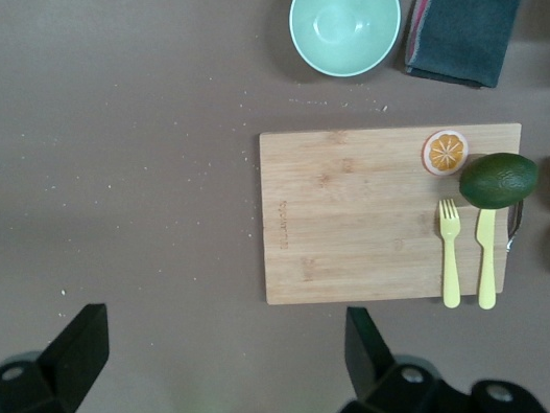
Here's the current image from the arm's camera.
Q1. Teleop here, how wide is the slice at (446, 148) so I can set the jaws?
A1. Best guess: 5.7 centimeters.

